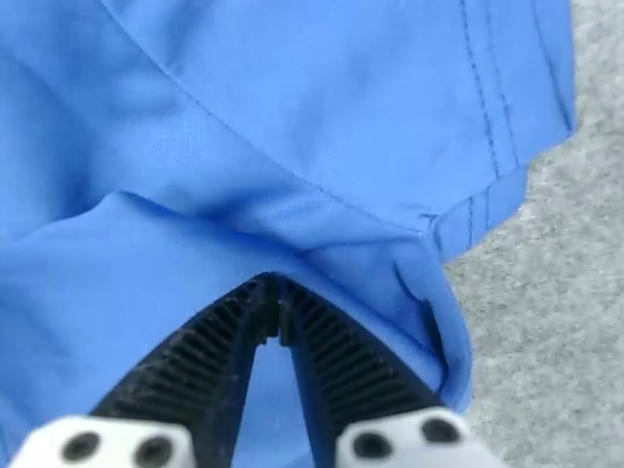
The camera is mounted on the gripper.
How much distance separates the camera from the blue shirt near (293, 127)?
120 millimetres

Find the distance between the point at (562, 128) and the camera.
123 millimetres

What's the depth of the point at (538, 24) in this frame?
112 millimetres

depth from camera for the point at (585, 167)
131 millimetres

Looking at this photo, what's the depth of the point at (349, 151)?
122 millimetres

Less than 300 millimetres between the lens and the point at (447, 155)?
yes

